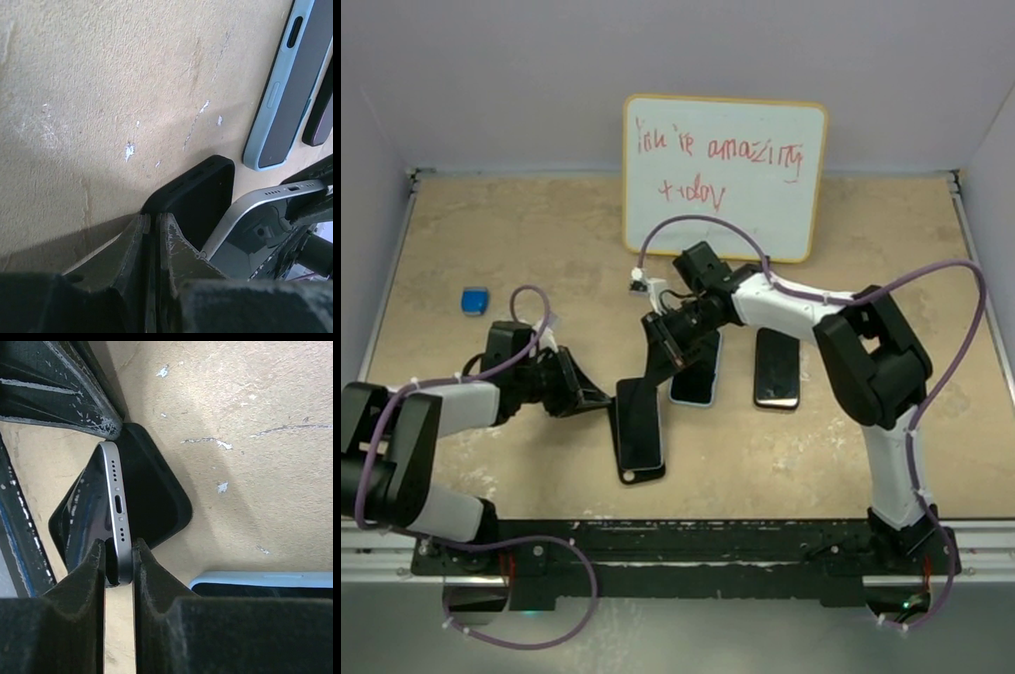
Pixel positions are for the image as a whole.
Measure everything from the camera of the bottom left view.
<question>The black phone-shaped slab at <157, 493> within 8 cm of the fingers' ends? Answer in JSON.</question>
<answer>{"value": true}</answer>
